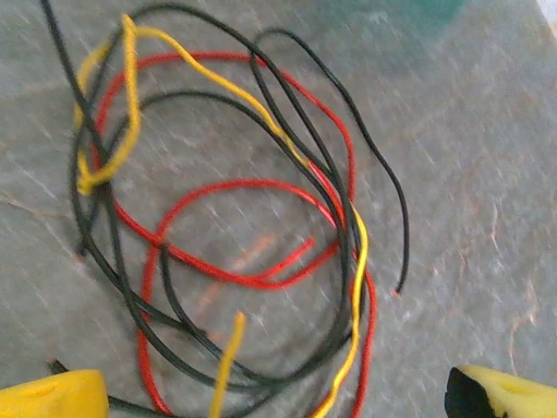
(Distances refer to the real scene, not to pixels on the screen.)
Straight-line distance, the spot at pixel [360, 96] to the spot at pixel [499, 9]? roughly 32.0 centimetres
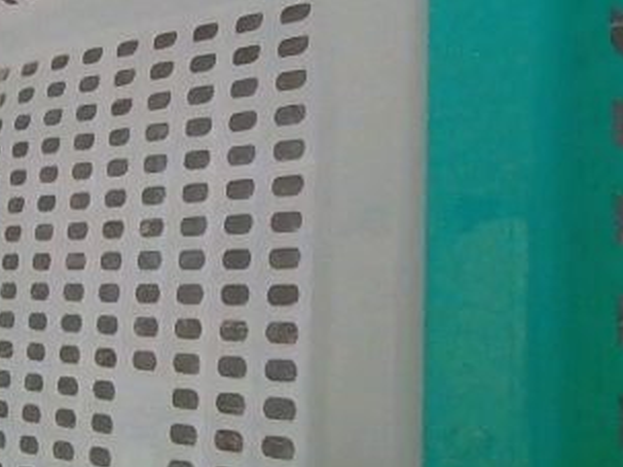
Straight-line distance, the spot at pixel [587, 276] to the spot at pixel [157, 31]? roughly 18.8 centimetres
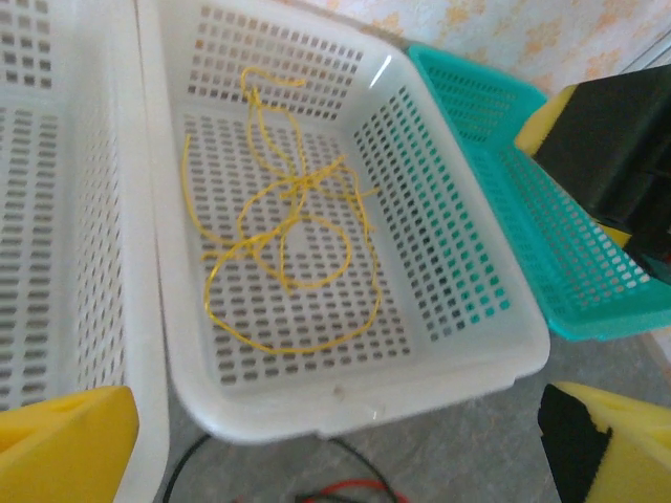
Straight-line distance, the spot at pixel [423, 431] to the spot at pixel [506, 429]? roughly 9.7 centimetres
